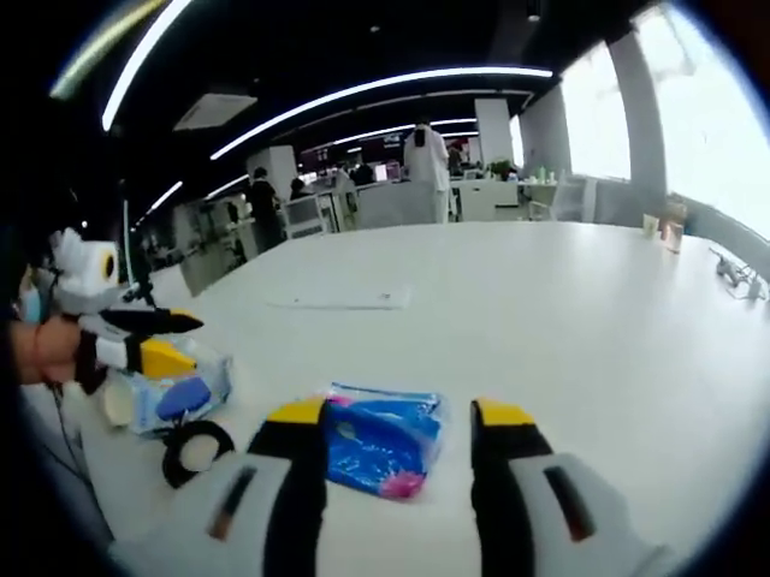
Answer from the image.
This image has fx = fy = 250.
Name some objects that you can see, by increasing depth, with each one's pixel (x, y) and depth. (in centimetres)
- blue plastic packet: [381, 442]; 18.9 cm
- white chair: [573, 201]; 203.6 cm
- white chair: [303, 216]; 272.0 cm
- green potted plant: [501, 168]; 279.5 cm

